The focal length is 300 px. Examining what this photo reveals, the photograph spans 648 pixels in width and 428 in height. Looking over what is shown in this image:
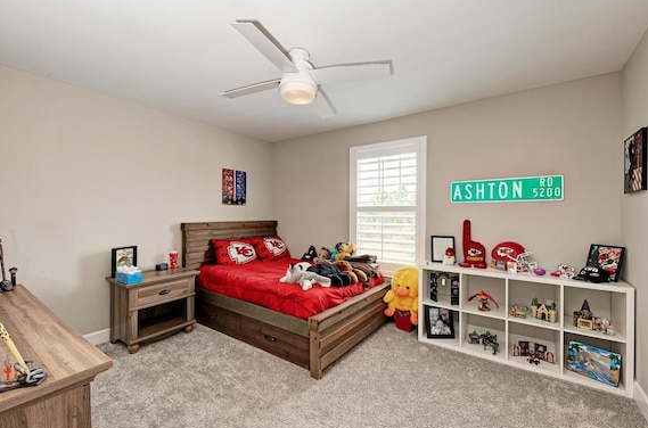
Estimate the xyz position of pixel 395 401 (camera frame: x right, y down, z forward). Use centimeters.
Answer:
(49, 127, 203)

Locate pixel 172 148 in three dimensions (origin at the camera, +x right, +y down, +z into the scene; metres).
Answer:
(-1.77, -0.77, 3.50)

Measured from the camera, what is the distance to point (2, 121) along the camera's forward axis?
2397mm

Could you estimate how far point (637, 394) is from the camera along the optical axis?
1.98 meters

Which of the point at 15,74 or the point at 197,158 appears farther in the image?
the point at 197,158

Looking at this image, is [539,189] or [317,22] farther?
[539,189]

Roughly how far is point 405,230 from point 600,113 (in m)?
1.99

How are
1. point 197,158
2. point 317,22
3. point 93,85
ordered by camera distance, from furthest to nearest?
point 197,158
point 93,85
point 317,22

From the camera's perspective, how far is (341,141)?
404 centimetres

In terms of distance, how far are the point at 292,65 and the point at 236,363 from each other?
2.34 m

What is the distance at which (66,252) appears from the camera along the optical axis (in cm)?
273

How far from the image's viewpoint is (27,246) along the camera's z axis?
2.54 m

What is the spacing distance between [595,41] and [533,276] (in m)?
1.76

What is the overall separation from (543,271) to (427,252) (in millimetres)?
1083

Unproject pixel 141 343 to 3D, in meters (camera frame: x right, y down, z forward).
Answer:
(-1.73, 1.23, 2.86)

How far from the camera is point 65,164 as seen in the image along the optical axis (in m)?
2.71

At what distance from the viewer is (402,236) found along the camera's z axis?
354 cm

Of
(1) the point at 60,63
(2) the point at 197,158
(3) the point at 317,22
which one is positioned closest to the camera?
(3) the point at 317,22

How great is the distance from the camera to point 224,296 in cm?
312

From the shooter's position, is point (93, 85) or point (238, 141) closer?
point (93, 85)

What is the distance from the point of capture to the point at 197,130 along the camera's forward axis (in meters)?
3.74

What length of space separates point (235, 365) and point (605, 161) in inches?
138

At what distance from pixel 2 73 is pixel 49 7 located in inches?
47.7
